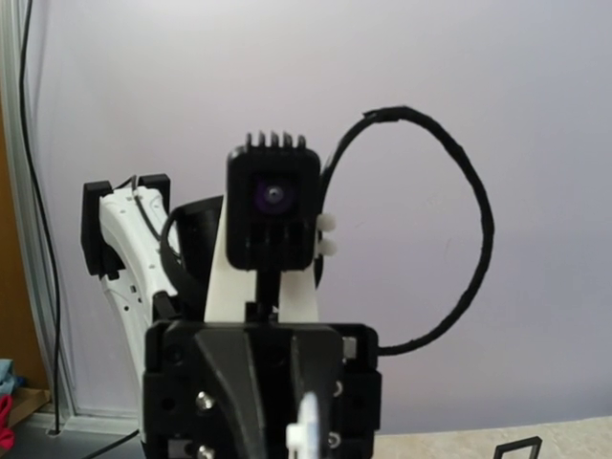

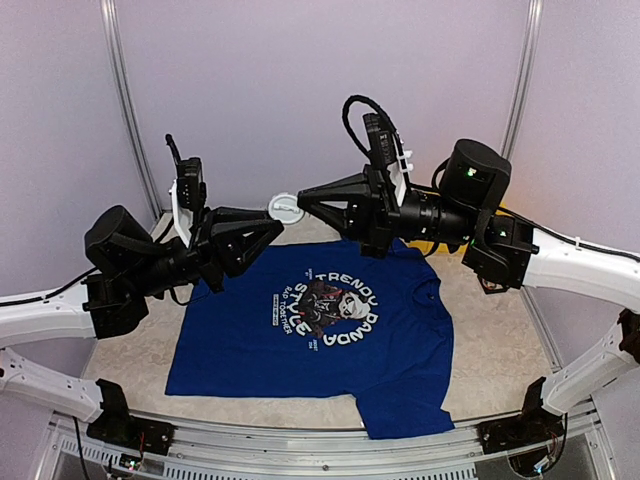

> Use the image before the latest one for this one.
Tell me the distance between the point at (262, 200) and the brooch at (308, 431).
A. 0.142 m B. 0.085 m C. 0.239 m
B
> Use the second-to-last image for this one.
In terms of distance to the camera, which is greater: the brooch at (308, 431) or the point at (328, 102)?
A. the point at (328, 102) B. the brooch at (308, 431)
A
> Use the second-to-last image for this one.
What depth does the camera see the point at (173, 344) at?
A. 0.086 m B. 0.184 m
B
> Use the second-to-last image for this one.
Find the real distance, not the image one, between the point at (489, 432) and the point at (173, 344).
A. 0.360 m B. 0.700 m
B
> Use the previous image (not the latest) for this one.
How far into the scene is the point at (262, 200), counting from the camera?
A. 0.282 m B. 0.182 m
B
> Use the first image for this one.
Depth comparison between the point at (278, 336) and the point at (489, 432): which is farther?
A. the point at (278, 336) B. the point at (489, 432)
B
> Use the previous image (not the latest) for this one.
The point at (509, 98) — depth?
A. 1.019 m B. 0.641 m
B
